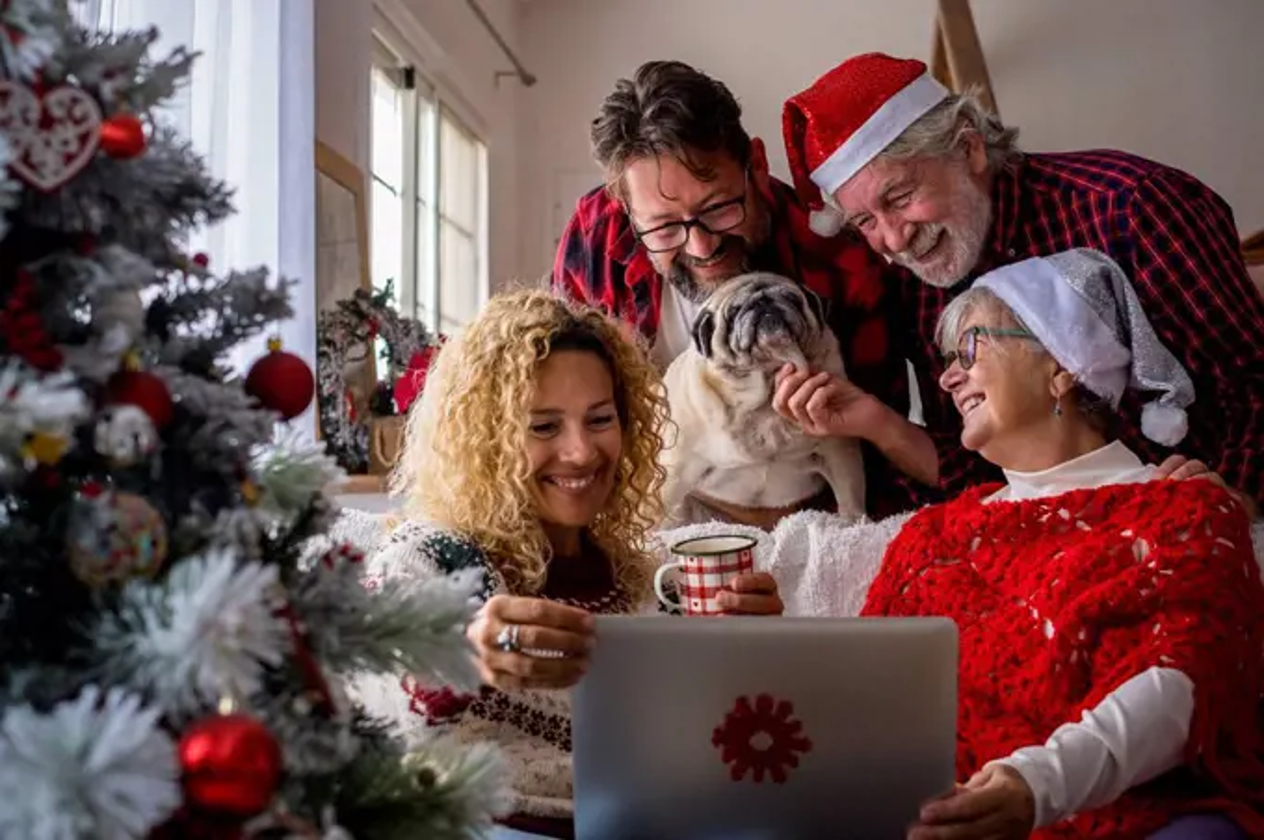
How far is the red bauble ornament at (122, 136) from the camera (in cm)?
73.0
